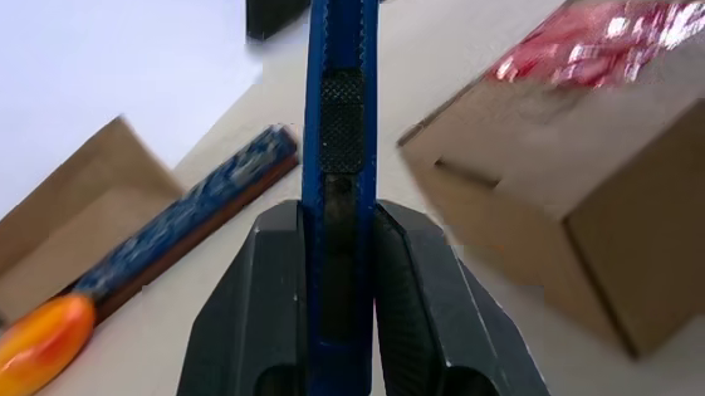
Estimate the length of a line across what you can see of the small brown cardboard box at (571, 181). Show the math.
Real span ≈ 8.4 cm
Edges: (552, 86), (605, 339)
Span in the image = sqrt((605 - 552)^2 + (339 - 86)^2) = 258 px
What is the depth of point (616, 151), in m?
0.126
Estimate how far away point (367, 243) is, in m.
0.087
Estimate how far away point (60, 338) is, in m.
0.423
